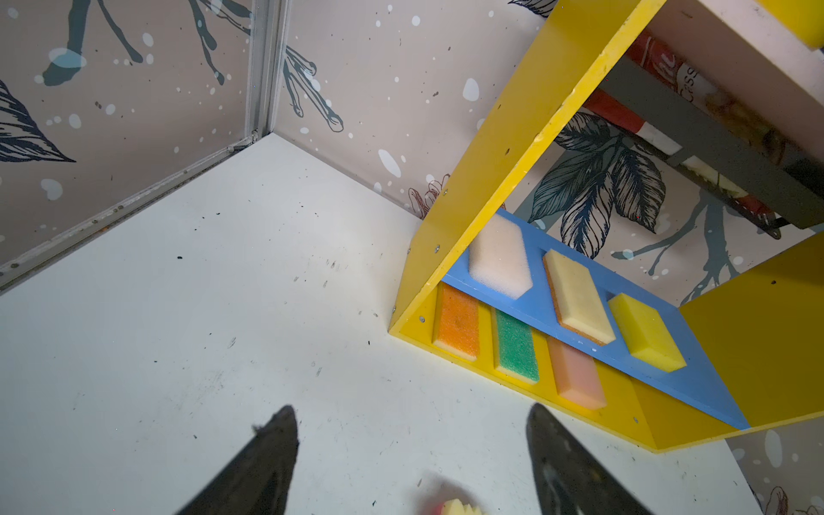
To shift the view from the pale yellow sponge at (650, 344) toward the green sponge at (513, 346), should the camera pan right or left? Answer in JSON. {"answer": "left"}
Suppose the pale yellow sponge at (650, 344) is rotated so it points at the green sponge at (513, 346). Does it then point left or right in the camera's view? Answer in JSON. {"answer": "left"}
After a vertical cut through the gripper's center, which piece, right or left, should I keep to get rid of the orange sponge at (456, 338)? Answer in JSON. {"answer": "left"}
